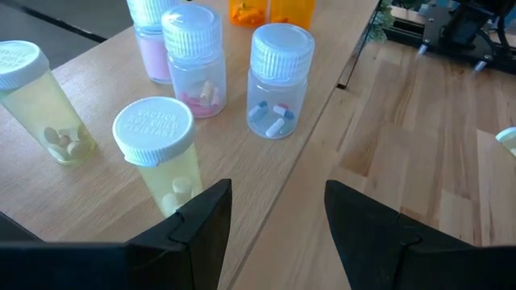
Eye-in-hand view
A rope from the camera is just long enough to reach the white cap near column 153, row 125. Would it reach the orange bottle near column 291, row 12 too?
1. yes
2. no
2.
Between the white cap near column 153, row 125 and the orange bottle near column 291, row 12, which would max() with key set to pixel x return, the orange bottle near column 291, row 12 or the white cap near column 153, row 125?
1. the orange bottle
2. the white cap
1.
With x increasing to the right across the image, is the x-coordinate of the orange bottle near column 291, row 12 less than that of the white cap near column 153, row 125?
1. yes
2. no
2.
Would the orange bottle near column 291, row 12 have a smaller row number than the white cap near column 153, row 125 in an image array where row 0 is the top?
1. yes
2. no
1.
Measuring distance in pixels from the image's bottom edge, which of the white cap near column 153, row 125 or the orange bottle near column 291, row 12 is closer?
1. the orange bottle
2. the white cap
2.
